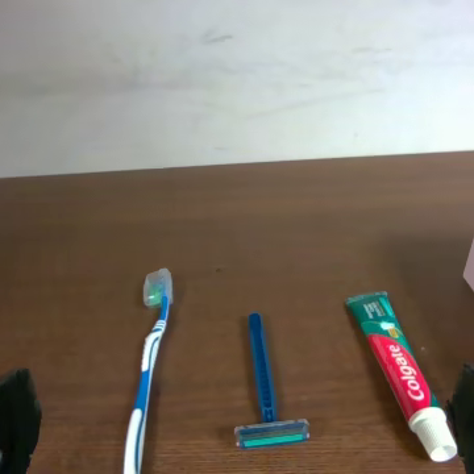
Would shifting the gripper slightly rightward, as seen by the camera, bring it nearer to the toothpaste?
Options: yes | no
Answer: yes
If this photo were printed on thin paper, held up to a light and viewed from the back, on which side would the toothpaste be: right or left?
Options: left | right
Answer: left
